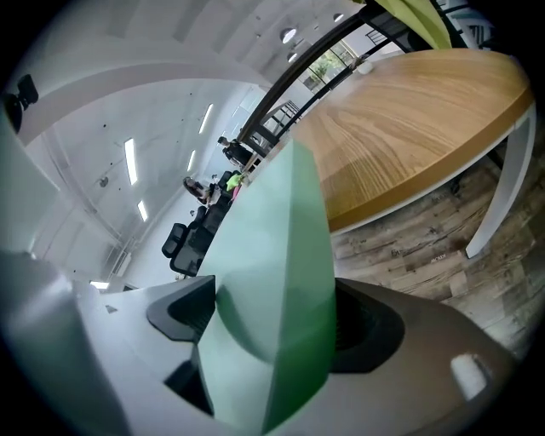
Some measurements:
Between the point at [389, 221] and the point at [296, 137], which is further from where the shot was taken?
The point at [389, 221]
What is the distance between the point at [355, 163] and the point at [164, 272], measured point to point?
567.7 cm
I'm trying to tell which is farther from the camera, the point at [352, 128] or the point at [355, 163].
The point at [352, 128]
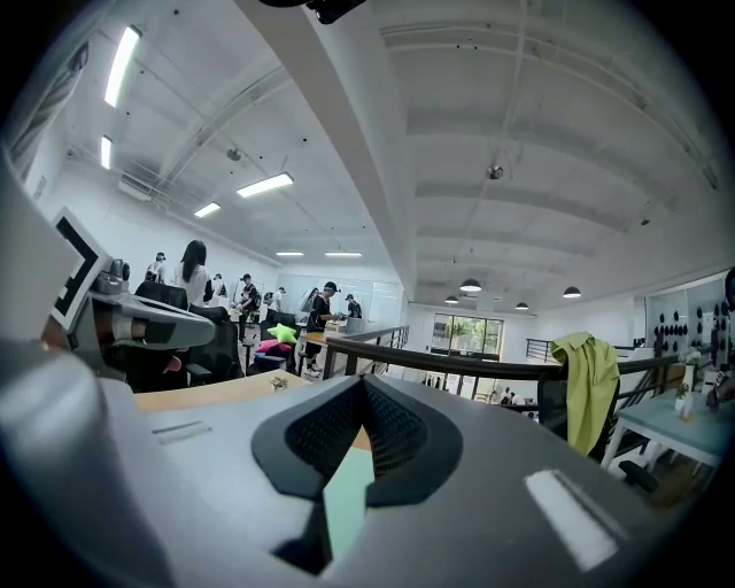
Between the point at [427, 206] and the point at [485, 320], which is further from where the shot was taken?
The point at [485, 320]
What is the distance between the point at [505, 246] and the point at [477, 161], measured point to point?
294.0 cm
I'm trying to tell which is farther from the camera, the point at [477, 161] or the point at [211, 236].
The point at [211, 236]
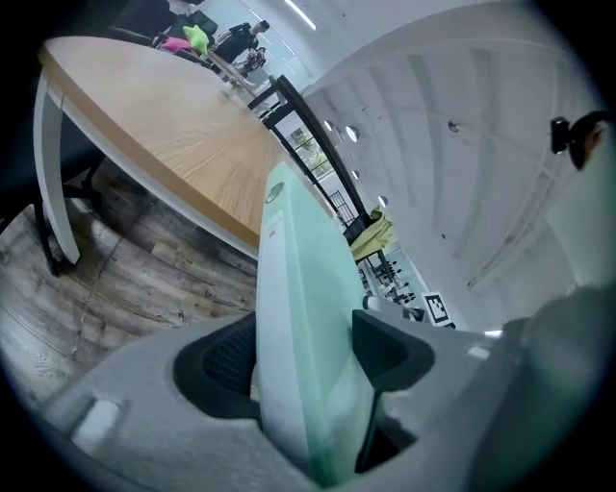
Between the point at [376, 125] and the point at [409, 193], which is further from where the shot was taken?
The point at [409, 193]
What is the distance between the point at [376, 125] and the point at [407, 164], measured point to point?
173.1 cm
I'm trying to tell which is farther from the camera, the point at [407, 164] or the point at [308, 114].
The point at [407, 164]
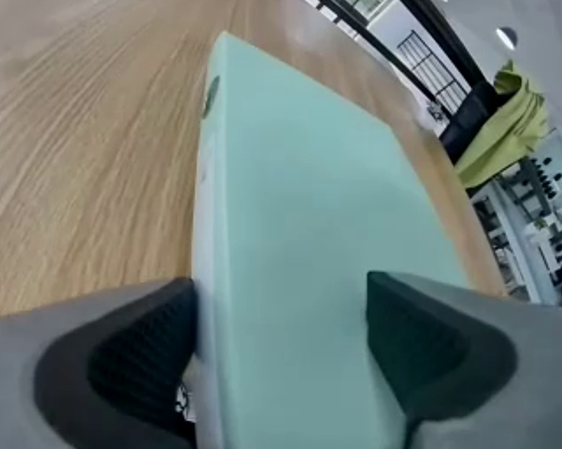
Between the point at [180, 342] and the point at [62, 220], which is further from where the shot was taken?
The point at [62, 220]
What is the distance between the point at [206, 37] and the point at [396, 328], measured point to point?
28.3 cm
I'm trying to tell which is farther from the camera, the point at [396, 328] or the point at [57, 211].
The point at [57, 211]
